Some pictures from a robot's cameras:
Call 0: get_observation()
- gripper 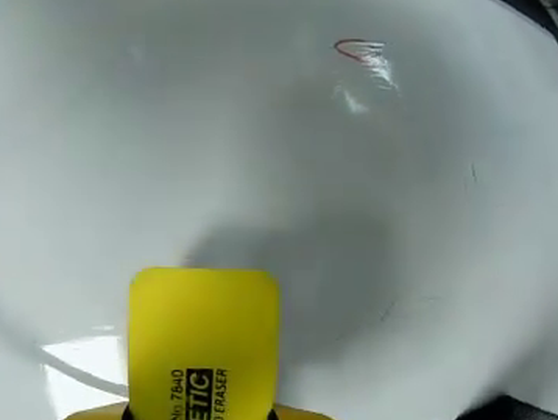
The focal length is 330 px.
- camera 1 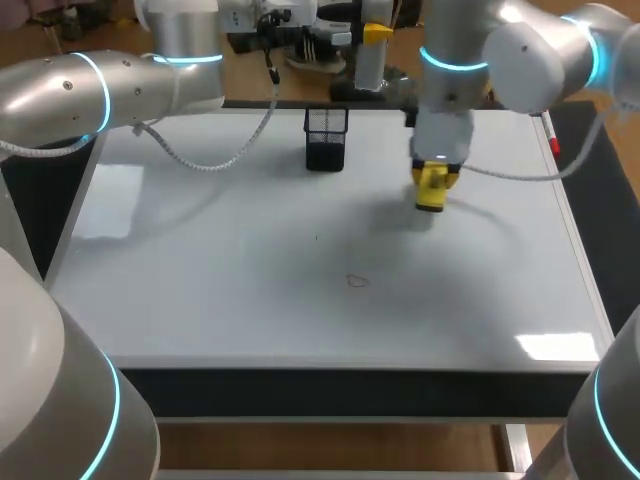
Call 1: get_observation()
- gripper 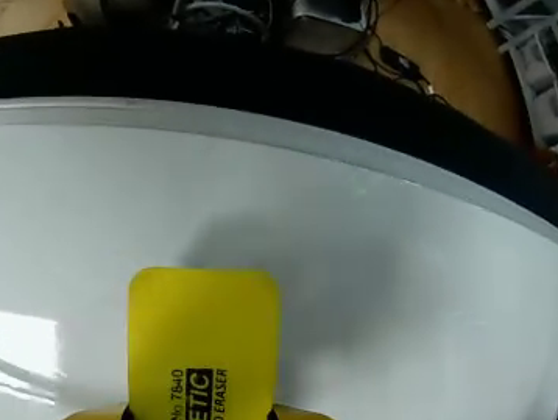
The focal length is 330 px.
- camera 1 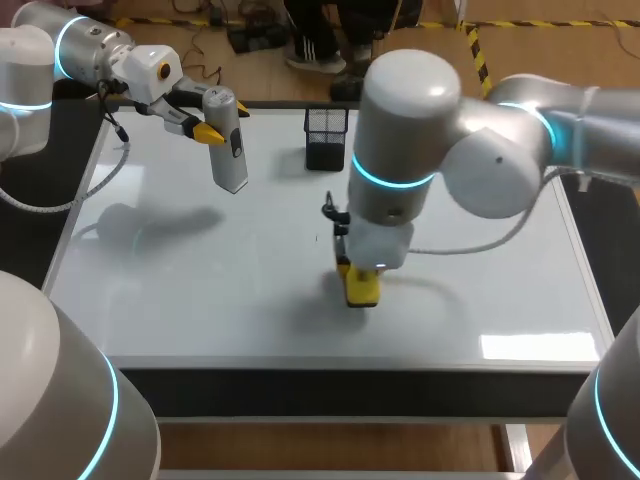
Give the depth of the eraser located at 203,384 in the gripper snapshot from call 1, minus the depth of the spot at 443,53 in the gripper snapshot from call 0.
-147 millimeters
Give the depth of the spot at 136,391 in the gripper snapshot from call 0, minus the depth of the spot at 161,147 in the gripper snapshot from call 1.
-76 millimeters
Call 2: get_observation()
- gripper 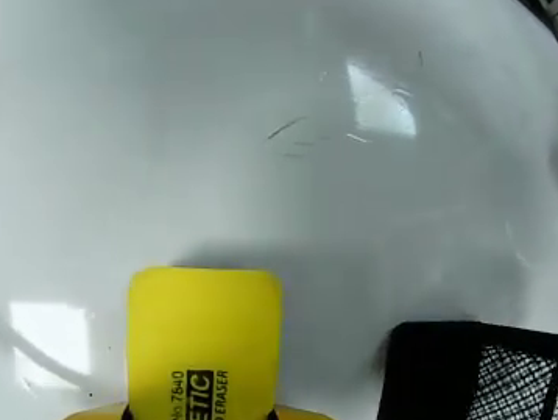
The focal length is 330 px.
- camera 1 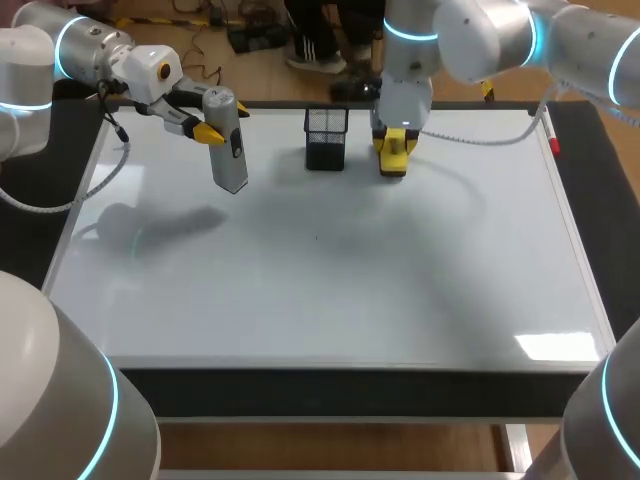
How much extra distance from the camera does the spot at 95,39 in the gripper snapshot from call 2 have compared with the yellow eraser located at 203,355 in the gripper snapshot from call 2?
roughly 57 millimeters
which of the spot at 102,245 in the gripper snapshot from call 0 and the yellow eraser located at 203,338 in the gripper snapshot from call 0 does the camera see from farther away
the spot at 102,245 in the gripper snapshot from call 0
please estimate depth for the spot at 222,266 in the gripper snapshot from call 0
roughly 157 millimeters
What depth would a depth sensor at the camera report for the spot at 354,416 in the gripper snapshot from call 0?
roughly 157 millimeters
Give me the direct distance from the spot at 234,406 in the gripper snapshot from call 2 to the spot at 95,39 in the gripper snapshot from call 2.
roughly 184 millimeters
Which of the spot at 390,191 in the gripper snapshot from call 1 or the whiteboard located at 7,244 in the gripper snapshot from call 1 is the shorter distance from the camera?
the whiteboard located at 7,244 in the gripper snapshot from call 1
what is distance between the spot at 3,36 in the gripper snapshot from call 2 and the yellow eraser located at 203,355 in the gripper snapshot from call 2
roughly 214 millimeters
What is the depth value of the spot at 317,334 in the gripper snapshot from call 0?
roughly 161 millimeters
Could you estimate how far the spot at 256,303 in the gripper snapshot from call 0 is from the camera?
roughly 96 millimeters
